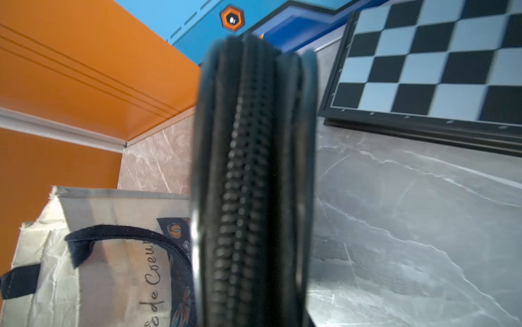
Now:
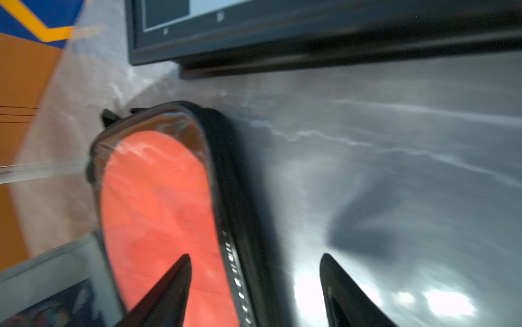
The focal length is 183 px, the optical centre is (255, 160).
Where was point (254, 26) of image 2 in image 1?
[384, 119]
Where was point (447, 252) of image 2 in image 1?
[447, 216]
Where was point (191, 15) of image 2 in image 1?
[358, 108]
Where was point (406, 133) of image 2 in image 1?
[433, 168]
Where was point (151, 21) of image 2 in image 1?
[335, 104]
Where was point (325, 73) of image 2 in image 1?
[402, 140]
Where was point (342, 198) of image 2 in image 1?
[402, 190]
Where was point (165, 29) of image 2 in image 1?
[343, 109]
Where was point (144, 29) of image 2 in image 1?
[331, 106]
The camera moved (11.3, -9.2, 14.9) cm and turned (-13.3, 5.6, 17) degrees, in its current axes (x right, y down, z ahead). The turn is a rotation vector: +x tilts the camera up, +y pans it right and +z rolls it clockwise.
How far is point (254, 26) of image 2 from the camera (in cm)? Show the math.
Match in image 1: (384, 119)
Lens distortion: small, but non-square pixels can throw off triangulation
Depth: about 7.3 cm
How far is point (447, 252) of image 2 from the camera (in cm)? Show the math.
Match in image 1: (447, 216)
Lens distortion: small, but non-square pixels can throw off triangulation
Depth: about 8.1 cm
